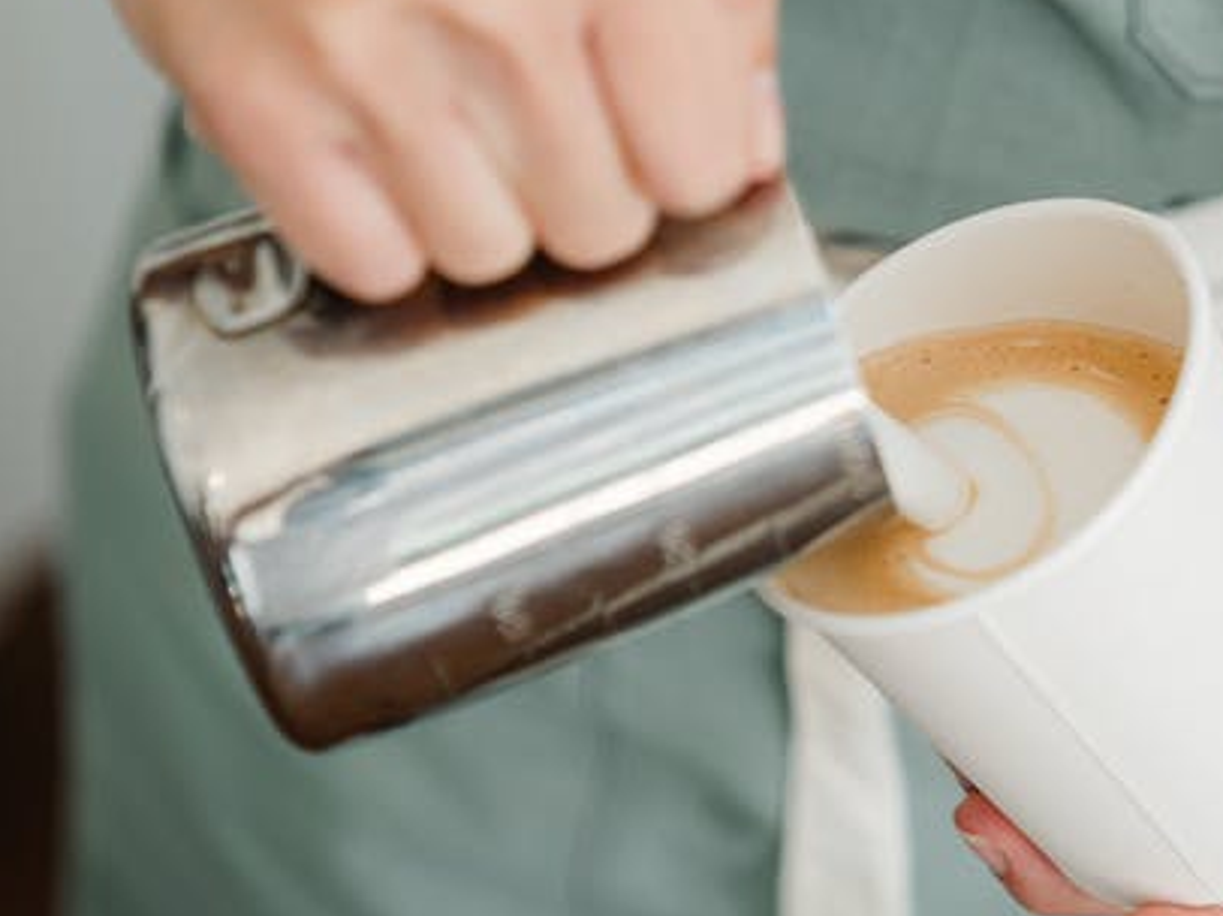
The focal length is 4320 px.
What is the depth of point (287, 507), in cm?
63.4
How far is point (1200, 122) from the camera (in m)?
0.823
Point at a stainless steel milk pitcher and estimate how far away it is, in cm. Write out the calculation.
Position in the image: (489, 453)
Edges: (176, 495), (863, 399)
Size in the image = sqrt((863 - 176)**2 + (495 - 399)**2) = 694 px
Physical size ~ 10.3 cm
Depth = focal length * physical size / size in the image = 4320 * 10.3 / 694 = 64.1 cm
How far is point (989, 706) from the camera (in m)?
0.670
